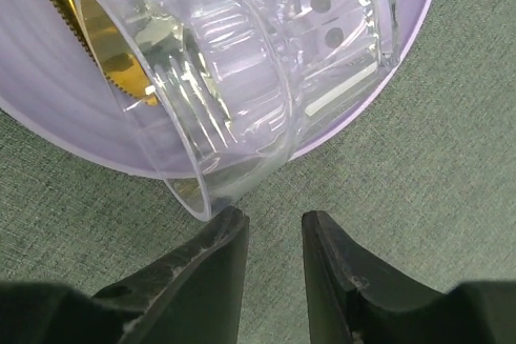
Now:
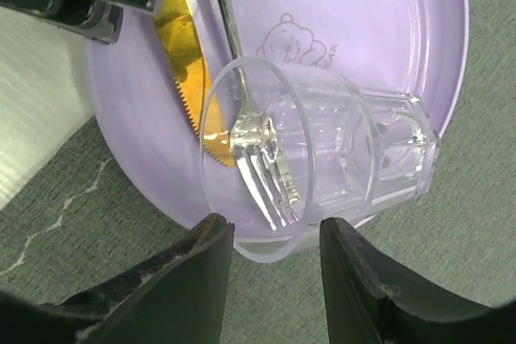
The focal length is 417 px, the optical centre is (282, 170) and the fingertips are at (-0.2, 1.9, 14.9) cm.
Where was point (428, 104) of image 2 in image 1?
out of view
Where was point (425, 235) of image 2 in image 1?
[398, 159]
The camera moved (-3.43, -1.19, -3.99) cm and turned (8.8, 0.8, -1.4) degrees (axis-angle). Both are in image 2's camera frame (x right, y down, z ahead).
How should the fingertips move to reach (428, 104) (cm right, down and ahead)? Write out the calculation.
Match in image 1: out of view, so can't triangulate
Depth ≈ 24.9 cm
Right of the camera = (x − centre x) × depth ÷ focal length = (428 − 282) × 24.9 ÷ 417 = 8.7 cm
Down from the camera = (y − centre y) × depth ÷ focal length = (104 − 170) × 24.9 ÷ 417 = -3.9 cm
Offset = (right, down, depth) − fingertips = (8.7, -3.9, 24.9) − (-0.2, 1.9, 14.9) = (8.9, -5.8, 10.0) cm
Is that point where the fingertips would close? no
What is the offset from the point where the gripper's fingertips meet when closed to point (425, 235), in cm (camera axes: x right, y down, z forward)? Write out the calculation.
Match in image 1: (398, 159)
Lens distortion: small
With the camera's turn undone = (398, 159) rotated by (-8.8, -0.8, 1.4) degrees = (392, 226)
Disparity in x = 392 − 425 = -33 px
Pixels from centre = 392 − 282 = 110 px
Depth = (focal length × move right − pixels from centre × move ahead) ÷ disparity = (417 × (-3.43) − 110 × (-3.99)) ÷ (-33) = (-1430.31 − (-438.9)) ÷ (-33) = -991.41 ÷ (-33) = 30.0 cm
Right of the camera = (x − centre x) × depth ÷ focal length = (425 − 282) × 30.0 ÷ 417 = 10.3 cm
Down from the camera = (y − centre y) × depth ÷ focal length = (235 − 170) × 30.0 ÷ 417 = 4.7 cm
Offset = (right, down, depth) − fingertips = (10.3, 4.7, 30.0) − (-0.2, 1.9, 14.9) = (10.5, 2.8, 15.1) cm
Is that point where the fingertips would close? no
